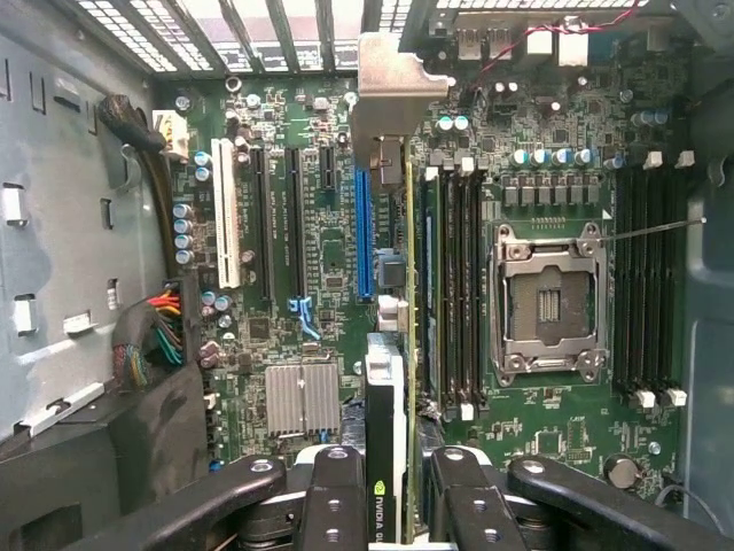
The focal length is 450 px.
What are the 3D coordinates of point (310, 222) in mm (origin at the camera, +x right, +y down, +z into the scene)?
(-34, -36, 277)

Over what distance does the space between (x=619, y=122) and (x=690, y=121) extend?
43 mm

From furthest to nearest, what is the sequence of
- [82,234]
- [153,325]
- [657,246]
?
[657,246] → [153,325] → [82,234]

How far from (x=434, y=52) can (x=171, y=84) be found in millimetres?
156

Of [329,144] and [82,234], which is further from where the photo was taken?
[329,144]

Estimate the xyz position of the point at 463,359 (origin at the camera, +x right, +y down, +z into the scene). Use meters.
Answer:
(0.061, 0.050, 0.283)

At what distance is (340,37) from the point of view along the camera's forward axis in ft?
0.726

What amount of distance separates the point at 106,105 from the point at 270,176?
3.66 inches

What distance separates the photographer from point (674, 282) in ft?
0.942

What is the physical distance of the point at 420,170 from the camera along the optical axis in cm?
27.6

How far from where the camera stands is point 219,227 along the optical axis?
0.262 m

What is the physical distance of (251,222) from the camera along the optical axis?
0.901ft

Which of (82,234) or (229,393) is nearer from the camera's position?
(82,234)

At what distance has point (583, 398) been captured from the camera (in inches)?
11.56

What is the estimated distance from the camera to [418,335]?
28.4cm

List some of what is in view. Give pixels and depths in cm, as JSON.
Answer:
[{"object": "gpu", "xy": [387, 392], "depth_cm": 12.5}, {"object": "board", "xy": [539, 441], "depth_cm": 29.5}]

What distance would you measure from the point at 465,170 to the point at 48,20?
20.3 centimetres

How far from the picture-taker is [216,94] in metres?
0.268
